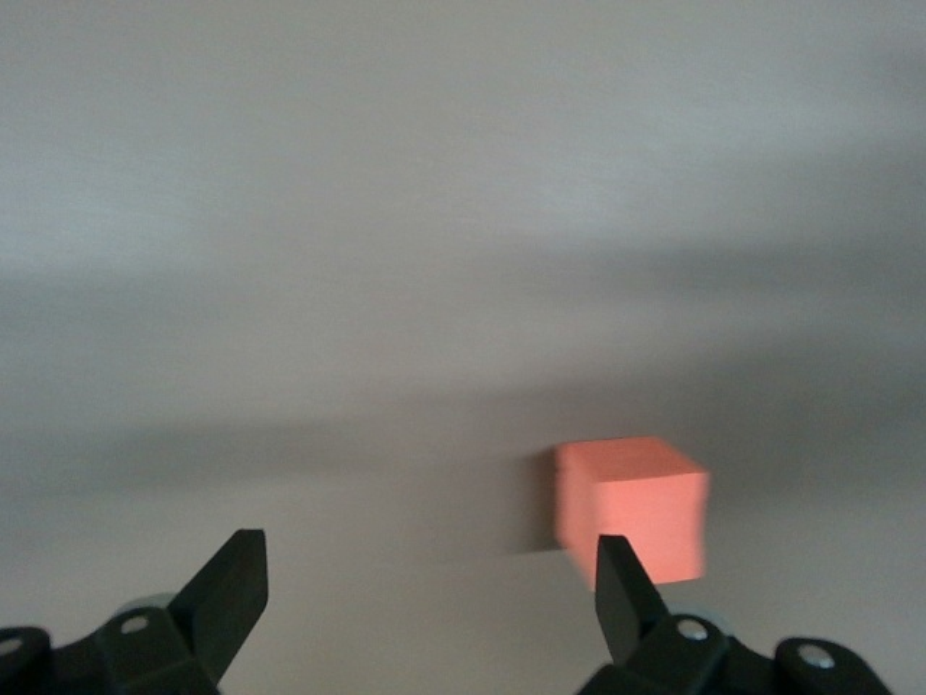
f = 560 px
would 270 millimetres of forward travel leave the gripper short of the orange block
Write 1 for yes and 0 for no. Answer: 0
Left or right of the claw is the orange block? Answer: I'm going with right.
